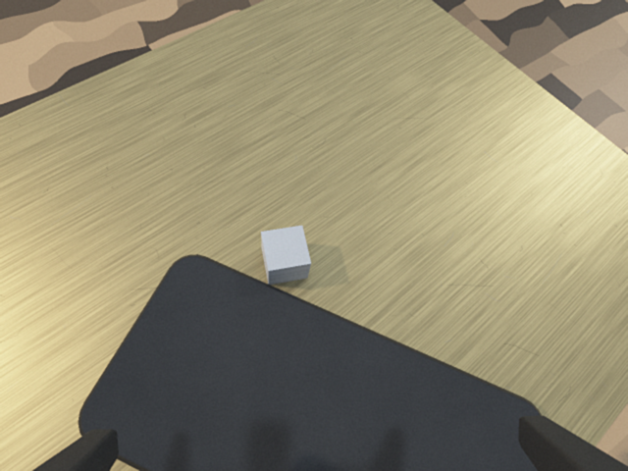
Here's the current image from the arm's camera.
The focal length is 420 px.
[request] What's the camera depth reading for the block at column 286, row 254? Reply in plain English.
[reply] Somewhere near 169 millimetres.
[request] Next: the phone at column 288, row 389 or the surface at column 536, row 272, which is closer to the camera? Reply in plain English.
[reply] It's the phone at column 288, row 389.
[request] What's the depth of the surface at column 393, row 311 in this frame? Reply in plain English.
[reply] That's 181 millimetres.
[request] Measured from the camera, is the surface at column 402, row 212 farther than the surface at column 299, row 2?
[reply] no
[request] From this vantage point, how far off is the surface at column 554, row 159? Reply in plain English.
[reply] About 226 millimetres.
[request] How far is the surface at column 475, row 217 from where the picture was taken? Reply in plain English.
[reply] The surface at column 475, row 217 sits about 206 millimetres away.
